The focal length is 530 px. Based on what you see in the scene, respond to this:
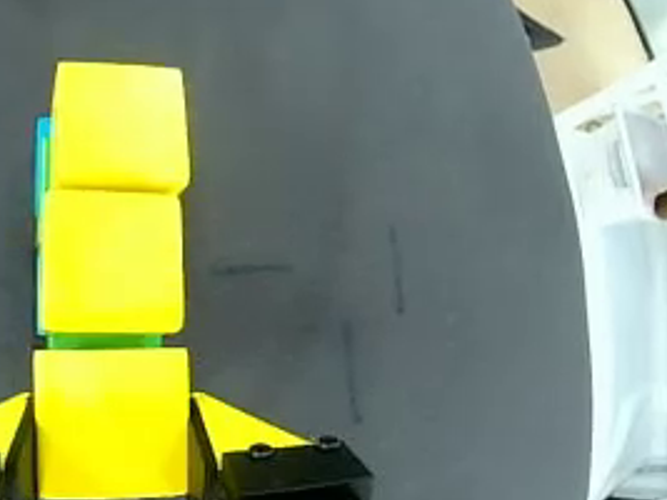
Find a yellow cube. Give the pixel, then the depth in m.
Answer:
(111,418), 0.100 m

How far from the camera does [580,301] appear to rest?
12.79 inches

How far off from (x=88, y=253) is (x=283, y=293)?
0.394 feet

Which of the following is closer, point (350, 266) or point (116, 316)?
point (116, 316)

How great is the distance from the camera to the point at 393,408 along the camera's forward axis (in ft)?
0.765

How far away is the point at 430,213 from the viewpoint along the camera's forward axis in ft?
0.866

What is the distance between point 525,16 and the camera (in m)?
0.735

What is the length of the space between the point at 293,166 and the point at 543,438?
0.717 ft

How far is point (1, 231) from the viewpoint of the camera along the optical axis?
0.160 m

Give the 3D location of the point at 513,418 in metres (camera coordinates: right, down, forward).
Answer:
(0.107, 0.091, 0.275)

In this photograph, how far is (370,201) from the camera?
24.6 cm

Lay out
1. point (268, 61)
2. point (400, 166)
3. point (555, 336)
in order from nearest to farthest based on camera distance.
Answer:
point (268, 61), point (400, 166), point (555, 336)

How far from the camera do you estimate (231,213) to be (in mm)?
208

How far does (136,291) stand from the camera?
103 millimetres

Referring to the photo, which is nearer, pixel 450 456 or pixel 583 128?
pixel 450 456

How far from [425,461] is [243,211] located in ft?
0.481

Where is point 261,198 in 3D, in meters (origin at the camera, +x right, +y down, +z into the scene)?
(-0.030, -0.021, 0.216)

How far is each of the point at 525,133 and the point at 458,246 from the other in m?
0.109
